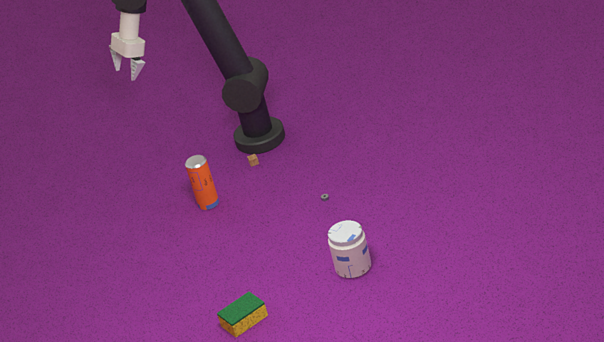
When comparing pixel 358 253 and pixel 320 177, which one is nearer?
pixel 358 253

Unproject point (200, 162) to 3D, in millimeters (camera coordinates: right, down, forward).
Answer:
(-242, -20, 2935)

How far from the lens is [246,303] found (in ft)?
8.610

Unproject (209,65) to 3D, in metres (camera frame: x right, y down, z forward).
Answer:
(-0.270, -0.309, 3.605)

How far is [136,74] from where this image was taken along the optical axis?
311.6 centimetres

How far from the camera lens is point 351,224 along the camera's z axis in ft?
8.741

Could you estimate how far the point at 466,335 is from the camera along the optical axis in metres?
2.461

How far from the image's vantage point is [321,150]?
10.216 feet

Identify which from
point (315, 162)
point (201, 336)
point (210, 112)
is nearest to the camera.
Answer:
point (201, 336)

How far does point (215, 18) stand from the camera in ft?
9.791

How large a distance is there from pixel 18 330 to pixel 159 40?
129.0 cm

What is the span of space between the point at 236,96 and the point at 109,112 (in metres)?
0.571

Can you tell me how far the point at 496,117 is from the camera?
3.070 meters

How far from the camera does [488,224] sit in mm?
2733

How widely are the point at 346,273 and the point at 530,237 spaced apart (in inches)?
15.95

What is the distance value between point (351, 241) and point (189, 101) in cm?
99.6

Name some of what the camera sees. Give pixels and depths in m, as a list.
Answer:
- sponge (242, 314): 2.597 m
- can (201, 182): 2.954 m

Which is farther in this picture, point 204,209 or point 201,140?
point 201,140
